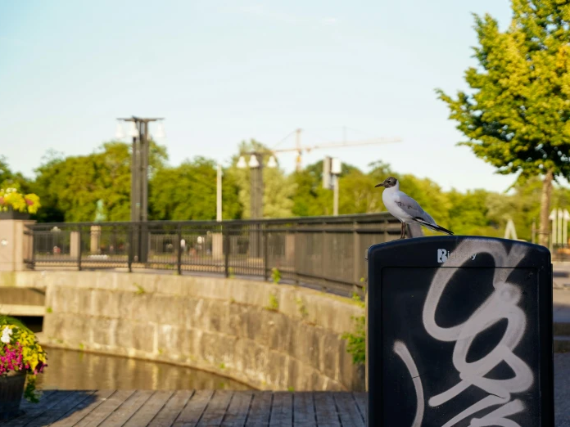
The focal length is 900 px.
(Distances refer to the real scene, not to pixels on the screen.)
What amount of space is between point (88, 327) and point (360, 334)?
1425 centimetres

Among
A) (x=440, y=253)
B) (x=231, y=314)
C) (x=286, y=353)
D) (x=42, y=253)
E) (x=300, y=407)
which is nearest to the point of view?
(x=440, y=253)

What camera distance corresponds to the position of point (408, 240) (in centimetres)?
386

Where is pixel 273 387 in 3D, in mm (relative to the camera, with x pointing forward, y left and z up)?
(15899, 195, -3071)

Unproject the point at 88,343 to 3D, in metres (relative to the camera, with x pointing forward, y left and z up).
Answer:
(23.83, 5.21, -3.43)

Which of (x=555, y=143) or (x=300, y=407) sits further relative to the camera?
(x=555, y=143)

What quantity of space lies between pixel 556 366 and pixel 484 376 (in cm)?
735

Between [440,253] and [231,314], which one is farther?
[231,314]

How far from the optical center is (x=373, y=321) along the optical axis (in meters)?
3.83

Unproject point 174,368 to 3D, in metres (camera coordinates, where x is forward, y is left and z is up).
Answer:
(20.06, 2.45, -3.45)

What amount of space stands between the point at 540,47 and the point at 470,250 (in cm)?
2092

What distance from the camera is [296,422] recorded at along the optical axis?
7761 millimetres

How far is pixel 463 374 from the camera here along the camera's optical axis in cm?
385

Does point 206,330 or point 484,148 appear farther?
point 484,148

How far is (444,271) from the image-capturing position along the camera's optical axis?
3839mm

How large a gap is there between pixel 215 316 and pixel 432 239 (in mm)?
16084

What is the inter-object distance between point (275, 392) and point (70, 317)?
16.0 meters

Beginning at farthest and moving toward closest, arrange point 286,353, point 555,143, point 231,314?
point 555,143
point 231,314
point 286,353

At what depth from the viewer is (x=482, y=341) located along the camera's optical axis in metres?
3.85

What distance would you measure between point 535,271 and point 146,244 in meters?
21.2

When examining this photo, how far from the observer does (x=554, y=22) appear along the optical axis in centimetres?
2303

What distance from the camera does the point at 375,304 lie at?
383 cm

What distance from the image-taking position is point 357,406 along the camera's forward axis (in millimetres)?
8513
